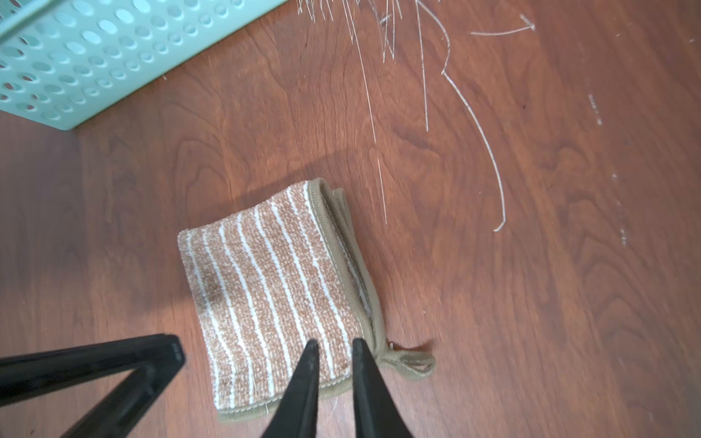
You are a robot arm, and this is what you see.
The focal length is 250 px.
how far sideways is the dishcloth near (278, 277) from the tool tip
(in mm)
47 mm to the left
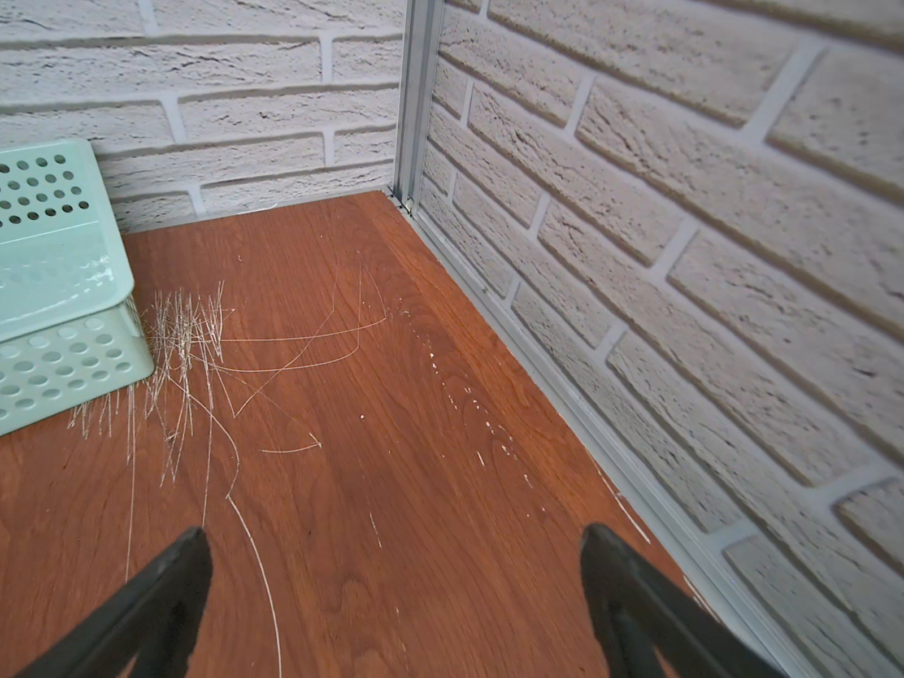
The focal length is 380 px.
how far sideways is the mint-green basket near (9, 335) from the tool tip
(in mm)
233 mm to the left
